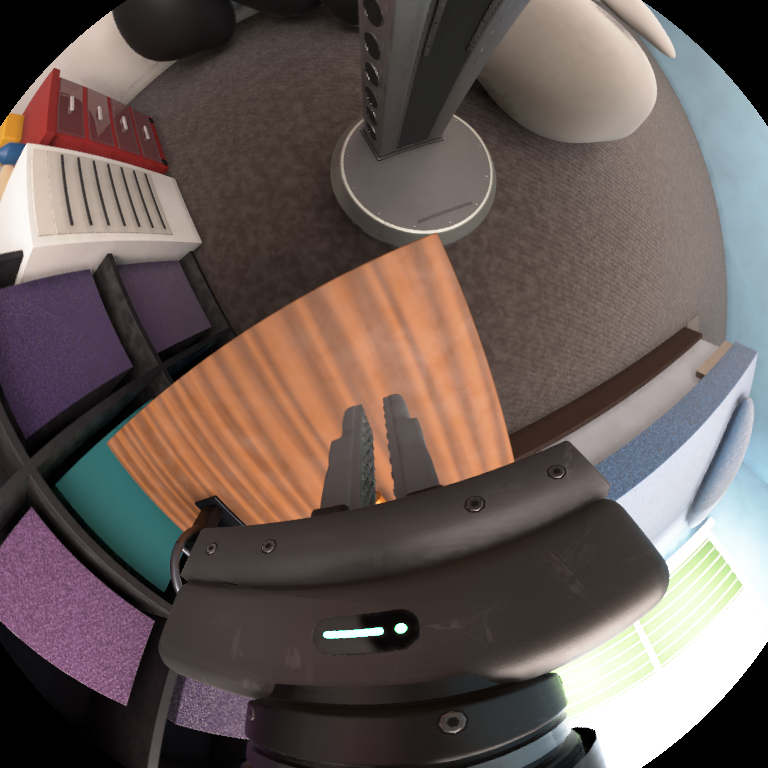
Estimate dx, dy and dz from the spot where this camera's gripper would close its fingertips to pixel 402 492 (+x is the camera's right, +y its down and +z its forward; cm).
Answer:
(0.9, 1.6, -7.0)

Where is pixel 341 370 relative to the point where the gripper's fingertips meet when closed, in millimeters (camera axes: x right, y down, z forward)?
(-47, -33, 174)

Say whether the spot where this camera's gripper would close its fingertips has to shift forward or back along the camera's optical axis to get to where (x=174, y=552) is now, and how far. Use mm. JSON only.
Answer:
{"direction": "forward", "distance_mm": 132}

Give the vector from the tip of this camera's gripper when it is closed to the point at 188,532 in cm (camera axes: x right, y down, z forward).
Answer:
(-31.4, 22.4, 17.8)

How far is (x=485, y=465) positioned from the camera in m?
0.395

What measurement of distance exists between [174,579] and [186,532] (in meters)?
0.087

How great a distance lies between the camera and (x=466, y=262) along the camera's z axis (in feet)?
3.321

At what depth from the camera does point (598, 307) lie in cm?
108.9

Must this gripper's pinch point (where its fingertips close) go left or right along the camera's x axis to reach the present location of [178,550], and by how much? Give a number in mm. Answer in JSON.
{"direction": "left", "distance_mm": 312}

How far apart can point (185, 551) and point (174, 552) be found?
0.90 inches

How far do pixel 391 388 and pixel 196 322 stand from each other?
3.232 ft

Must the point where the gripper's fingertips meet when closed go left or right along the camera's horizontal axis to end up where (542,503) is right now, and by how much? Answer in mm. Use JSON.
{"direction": "right", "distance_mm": 36}

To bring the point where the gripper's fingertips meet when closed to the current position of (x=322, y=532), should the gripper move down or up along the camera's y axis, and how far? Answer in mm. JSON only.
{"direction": "down", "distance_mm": 18}

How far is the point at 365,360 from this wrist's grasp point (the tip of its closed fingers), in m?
0.177

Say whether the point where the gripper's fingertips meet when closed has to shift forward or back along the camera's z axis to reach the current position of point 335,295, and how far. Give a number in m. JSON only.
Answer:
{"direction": "forward", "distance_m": 0.139}

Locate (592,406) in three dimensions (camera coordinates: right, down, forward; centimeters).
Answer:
(109.4, 11.8, 117.5)

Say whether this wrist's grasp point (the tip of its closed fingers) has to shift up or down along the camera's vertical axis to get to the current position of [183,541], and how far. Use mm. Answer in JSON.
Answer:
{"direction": "down", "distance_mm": 231}

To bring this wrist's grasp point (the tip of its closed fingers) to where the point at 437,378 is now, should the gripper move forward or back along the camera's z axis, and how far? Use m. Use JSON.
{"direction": "forward", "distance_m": 0.183}

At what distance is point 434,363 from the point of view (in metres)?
0.327

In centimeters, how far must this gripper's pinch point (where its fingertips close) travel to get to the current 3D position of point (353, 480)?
6.1
